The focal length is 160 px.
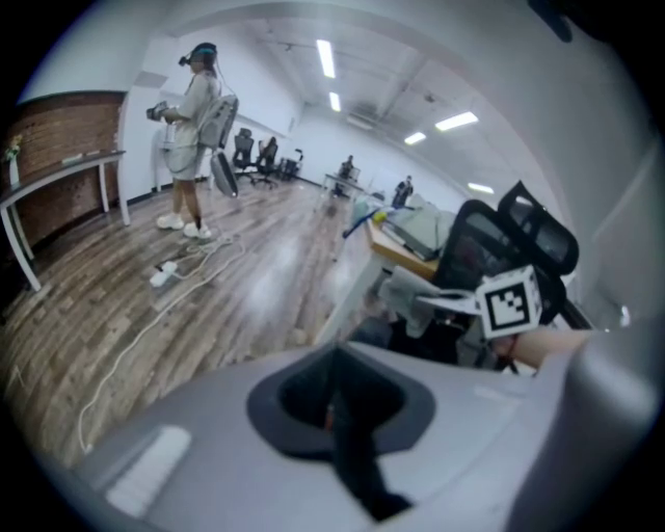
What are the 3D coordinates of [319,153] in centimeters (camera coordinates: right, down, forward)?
(-47.8, -404.8, 482.6)

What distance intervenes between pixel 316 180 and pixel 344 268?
489.5 centimetres

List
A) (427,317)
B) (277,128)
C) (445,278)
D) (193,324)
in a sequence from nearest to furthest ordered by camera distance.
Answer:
(427,317) → (445,278) → (193,324) → (277,128)

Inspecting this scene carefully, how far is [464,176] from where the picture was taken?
413.9cm

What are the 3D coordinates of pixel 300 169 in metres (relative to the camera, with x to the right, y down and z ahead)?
(-1.188, -3.594, 5.173)

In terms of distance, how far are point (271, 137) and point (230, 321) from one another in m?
3.491

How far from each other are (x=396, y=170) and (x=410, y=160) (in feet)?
2.111

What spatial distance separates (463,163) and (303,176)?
5.822 m

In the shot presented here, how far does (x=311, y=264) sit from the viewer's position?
1.529 metres

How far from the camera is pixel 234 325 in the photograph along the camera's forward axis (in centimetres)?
78.1

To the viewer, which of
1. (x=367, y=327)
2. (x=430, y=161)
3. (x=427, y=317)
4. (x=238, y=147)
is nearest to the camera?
(x=427, y=317)

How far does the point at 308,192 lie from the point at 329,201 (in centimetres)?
69.1

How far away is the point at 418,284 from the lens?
26.5cm

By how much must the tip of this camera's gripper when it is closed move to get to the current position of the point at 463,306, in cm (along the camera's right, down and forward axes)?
(18.4, 0.4, 7.6)

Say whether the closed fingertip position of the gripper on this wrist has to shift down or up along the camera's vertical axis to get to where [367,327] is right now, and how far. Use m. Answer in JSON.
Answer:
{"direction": "down", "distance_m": 0.080}

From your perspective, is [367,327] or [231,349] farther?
[231,349]

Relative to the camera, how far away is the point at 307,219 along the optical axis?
2.459 meters

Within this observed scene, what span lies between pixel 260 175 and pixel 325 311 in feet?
13.614

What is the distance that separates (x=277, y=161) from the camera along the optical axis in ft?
14.295

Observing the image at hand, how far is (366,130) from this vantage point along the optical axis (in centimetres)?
426.7

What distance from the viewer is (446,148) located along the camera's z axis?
3728 mm

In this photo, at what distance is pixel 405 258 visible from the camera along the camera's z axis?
42.6cm

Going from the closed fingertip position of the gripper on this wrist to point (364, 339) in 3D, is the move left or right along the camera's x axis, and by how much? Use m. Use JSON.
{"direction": "right", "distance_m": 0.055}

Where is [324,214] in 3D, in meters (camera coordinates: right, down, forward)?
(-0.165, -1.047, 3.023)

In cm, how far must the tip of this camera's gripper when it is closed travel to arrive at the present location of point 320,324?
97.7

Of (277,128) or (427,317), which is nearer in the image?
(427,317)

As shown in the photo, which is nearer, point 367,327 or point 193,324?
point 367,327
